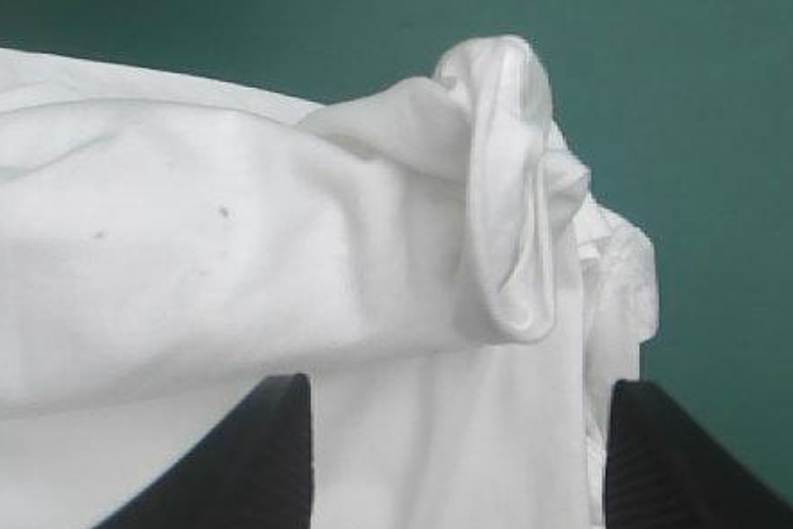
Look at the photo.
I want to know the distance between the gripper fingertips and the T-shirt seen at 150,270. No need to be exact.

9 centimeters

